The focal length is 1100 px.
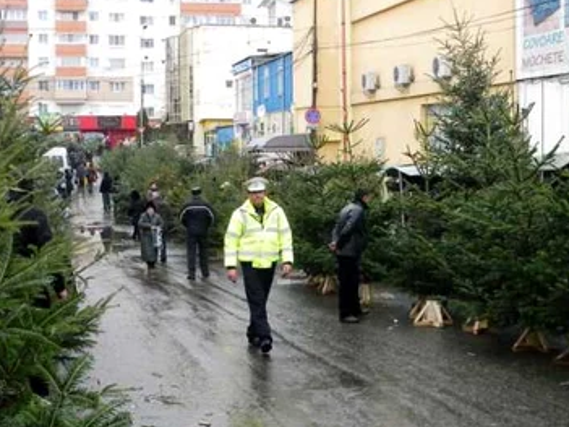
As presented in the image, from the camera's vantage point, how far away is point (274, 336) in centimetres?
1294

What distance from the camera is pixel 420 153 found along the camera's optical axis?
1554cm

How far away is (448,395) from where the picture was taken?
370 inches

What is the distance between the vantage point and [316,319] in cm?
1451

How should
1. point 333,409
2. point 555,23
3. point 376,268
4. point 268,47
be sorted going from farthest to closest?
point 268,47, point 555,23, point 376,268, point 333,409

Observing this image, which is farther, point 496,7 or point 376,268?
point 496,7

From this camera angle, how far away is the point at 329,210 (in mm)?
17119

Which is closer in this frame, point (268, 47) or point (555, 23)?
point (555, 23)

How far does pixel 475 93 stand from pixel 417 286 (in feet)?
11.1

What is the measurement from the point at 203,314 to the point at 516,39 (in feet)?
48.3

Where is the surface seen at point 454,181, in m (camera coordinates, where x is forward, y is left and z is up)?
(13.95, -2.14, 0.41)

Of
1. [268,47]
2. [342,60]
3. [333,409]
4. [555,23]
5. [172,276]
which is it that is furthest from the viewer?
[268,47]

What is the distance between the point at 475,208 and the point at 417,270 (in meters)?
2.20

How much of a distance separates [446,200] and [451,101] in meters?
3.10

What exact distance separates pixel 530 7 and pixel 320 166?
10444mm

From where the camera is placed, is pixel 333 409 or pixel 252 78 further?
pixel 252 78

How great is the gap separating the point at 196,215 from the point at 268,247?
908 centimetres

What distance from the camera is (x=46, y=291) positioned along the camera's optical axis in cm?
590

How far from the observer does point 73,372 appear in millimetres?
4027

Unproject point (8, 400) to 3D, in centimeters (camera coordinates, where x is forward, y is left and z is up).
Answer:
(383, 97, -65)

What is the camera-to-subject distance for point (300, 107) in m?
46.6

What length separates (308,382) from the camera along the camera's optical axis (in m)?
10.1

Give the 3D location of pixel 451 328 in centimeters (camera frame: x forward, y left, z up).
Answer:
(1330, -200, -138)
